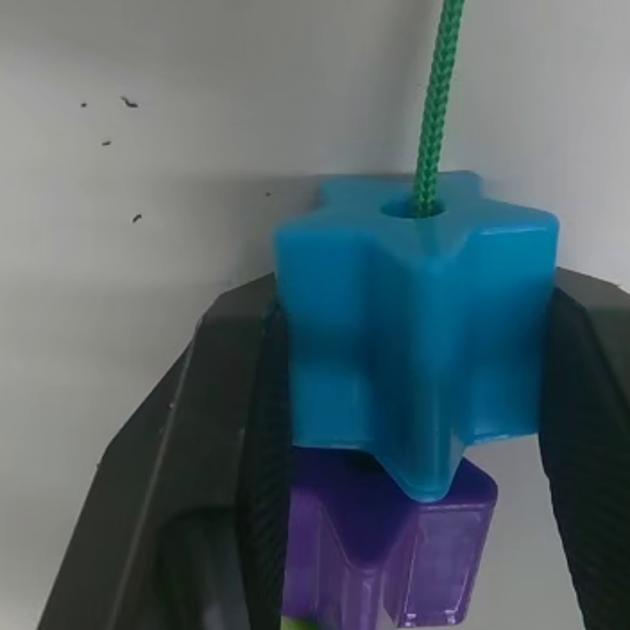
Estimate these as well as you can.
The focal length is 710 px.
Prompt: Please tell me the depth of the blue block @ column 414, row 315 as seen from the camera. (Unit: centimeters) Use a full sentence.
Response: The blue block @ column 414, row 315 lies at roughly 7.5 centimeters from the camera.

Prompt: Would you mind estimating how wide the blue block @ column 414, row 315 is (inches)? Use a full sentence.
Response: To grasp the blue block @ column 414, row 315, the gripper must open about 1.2 inches.

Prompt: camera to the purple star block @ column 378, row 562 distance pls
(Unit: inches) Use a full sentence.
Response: From the lens, the purple star block @ column 378, row 562 is about 3.7 inches away.

